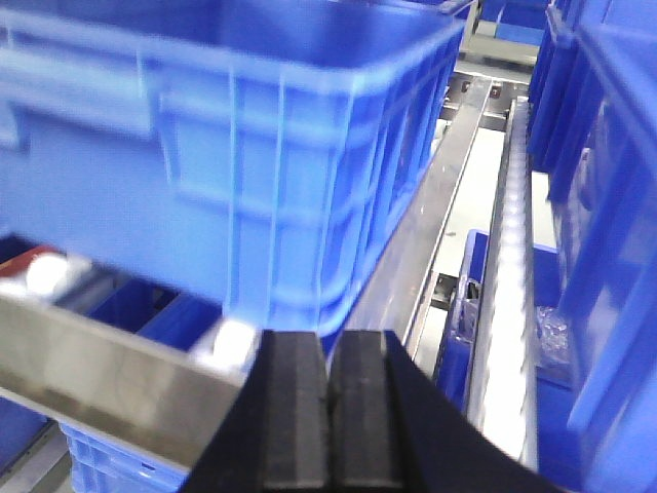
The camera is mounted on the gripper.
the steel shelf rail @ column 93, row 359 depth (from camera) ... 0.293 m
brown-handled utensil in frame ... No
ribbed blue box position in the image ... column 258, row 154
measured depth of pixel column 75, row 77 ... 0.259 m
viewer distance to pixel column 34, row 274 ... 0.352 m
